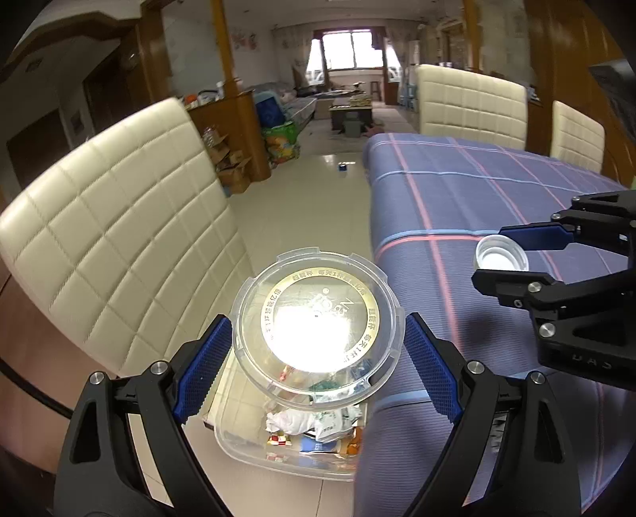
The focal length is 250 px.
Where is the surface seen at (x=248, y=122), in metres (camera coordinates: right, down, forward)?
(-0.593, -1.152, 1.847)

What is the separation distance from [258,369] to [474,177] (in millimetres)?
418

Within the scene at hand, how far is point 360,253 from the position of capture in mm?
1344

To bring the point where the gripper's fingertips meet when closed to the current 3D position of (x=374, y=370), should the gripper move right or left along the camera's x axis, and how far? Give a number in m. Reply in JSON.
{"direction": "right", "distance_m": 0.024}

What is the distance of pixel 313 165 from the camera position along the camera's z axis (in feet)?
7.649

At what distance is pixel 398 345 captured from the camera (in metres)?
0.101

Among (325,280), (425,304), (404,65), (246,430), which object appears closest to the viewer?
(325,280)

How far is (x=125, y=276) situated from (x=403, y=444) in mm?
349

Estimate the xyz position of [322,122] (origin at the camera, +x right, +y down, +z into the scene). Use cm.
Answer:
(9.3, -226.6, 373.8)

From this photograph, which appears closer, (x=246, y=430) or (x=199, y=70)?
(x=246, y=430)

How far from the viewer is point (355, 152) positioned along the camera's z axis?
2495 mm

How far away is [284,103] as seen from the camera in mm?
3807

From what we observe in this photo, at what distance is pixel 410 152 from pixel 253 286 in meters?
0.430

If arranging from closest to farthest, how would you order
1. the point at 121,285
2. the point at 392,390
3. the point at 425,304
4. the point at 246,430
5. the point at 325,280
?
the point at 325,280 < the point at 392,390 < the point at 425,304 < the point at 121,285 < the point at 246,430

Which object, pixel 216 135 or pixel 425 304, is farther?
pixel 216 135

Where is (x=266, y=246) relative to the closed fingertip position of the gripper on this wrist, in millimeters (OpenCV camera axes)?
(-313, -90, 1357)

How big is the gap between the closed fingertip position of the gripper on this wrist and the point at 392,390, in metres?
0.083

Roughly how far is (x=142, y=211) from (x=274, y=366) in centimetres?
31.8

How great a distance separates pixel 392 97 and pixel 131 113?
508.3 centimetres

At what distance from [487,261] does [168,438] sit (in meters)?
0.178

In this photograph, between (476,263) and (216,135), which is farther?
(216,135)

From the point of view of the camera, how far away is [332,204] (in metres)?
1.753

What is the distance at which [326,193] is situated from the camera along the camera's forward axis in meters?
1.870

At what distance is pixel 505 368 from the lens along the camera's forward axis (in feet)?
0.422

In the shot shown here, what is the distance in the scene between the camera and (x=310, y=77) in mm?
4692

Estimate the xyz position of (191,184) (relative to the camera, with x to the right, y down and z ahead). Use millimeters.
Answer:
(-216, -122, 370)

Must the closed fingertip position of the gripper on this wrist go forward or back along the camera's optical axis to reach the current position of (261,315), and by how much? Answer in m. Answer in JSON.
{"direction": "back", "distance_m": 0.020}
